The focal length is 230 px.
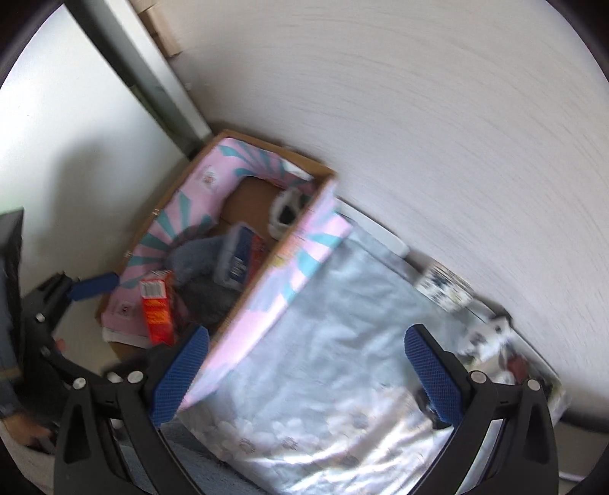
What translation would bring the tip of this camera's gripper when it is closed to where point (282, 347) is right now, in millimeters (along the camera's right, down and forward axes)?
(-27, 75, 145)

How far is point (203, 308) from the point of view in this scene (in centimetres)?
25.0

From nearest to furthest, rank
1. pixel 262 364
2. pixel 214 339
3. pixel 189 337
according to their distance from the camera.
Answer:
pixel 189 337
pixel 214 339
pixel 262 364

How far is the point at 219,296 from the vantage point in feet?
0.823

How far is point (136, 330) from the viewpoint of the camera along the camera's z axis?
0.251 meters

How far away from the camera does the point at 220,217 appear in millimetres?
317

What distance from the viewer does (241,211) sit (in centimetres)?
31.5

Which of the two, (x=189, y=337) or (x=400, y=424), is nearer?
(x=189, y=337)

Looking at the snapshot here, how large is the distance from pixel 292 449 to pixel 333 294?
0.218m

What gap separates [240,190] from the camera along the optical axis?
1.055ft

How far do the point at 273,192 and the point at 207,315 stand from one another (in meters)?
0.181

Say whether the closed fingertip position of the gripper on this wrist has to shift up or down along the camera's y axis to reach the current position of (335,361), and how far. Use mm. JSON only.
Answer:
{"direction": "down", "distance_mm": 89}

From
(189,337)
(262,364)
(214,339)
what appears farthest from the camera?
(262,364)

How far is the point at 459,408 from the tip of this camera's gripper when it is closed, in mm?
93

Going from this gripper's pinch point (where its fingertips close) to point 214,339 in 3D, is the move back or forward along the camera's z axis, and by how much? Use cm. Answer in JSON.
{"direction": "forward", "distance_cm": 6.1}

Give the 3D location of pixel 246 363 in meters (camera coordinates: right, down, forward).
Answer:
(-0.073, 0.136, 0.273)

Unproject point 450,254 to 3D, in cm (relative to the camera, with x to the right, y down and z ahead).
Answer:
(14.8, -0.3, 20.3)

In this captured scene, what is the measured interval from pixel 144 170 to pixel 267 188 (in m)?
0.173

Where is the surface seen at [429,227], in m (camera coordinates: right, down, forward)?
(0.119, -0.028, 0.196)

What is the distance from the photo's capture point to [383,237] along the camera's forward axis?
265 mm

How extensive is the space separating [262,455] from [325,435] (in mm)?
95

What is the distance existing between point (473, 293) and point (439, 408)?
0.217 meters

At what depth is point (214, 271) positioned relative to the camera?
0.259 metres

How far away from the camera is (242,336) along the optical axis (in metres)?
0.226

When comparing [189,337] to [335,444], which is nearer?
[189,337]

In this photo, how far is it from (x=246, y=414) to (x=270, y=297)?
17.3 cm

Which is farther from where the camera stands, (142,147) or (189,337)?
(142,147)
